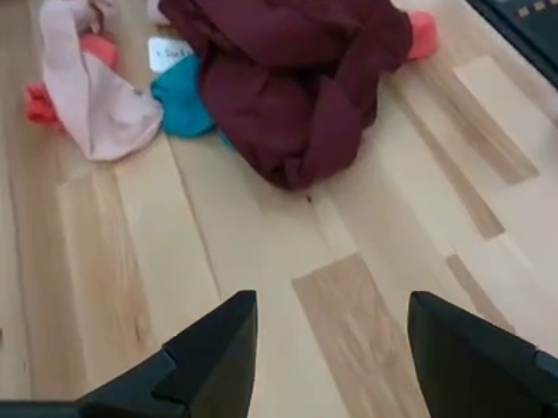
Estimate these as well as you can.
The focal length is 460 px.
fingertip offset to the maroon garment near (290,74):
left 0.5 inches, then up 2.0 inches, then forward 10.2 inches
